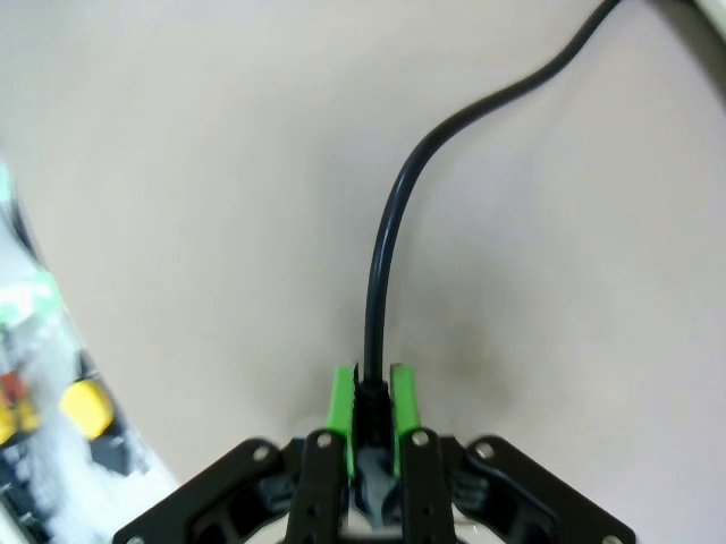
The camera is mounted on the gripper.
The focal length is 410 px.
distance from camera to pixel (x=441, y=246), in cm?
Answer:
I'd estimate 18.1cm.
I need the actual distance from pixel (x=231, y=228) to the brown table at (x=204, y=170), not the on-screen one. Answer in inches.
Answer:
Straight line: 1.4in.
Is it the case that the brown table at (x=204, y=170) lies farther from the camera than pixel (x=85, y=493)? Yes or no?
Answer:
No.
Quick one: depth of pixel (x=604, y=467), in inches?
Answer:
Roughly 7.0in.
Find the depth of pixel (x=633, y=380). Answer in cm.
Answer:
Approximately 17.2cm.
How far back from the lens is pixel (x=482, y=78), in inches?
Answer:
The camera is 6.7in from pixel (x=482, y=78).
